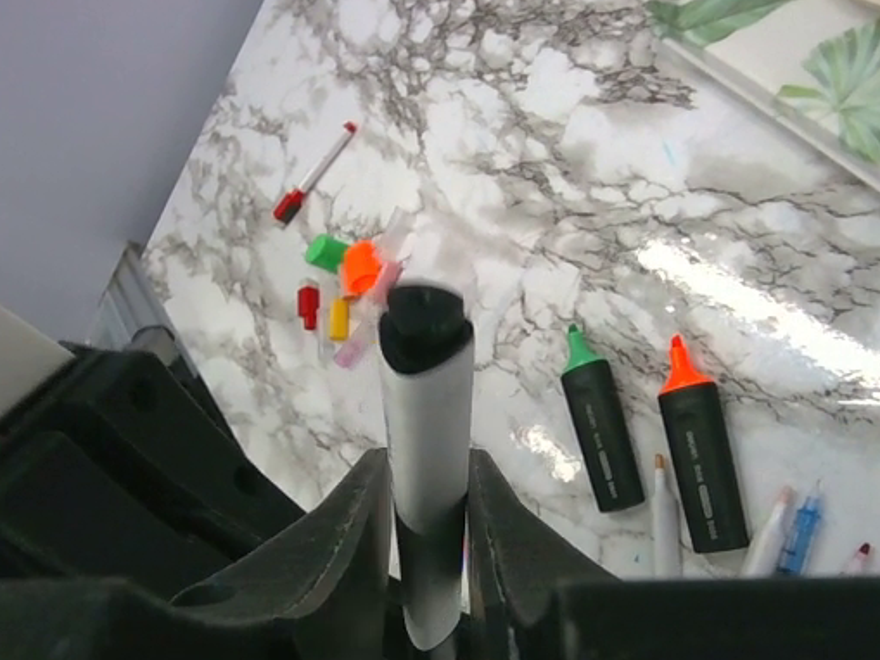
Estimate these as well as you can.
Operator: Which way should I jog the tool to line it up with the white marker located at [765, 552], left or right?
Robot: right
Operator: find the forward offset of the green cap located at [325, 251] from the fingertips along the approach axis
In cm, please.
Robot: around 30.9 cm
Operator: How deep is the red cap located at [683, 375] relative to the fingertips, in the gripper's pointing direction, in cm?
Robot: around 11.8 cm
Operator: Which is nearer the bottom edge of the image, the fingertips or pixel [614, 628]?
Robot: pixel [614, 628]
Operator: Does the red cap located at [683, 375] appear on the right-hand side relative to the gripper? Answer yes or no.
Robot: yes
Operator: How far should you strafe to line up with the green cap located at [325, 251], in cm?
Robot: 8.7 cm to the left
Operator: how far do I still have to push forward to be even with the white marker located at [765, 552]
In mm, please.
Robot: around 40 mm
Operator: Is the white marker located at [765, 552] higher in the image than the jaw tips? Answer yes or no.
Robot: no
